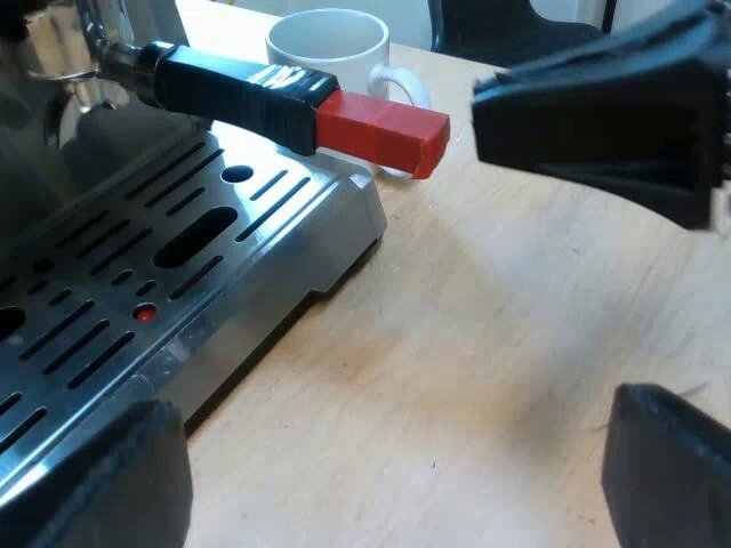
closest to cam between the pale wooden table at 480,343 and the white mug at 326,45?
the pale wooden table
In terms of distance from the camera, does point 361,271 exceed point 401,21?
no
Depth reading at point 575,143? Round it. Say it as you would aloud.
eight inches
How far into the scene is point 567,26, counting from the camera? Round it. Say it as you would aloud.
forty-one inches
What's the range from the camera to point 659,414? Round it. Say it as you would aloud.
four inches
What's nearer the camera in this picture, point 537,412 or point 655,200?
point 655,200
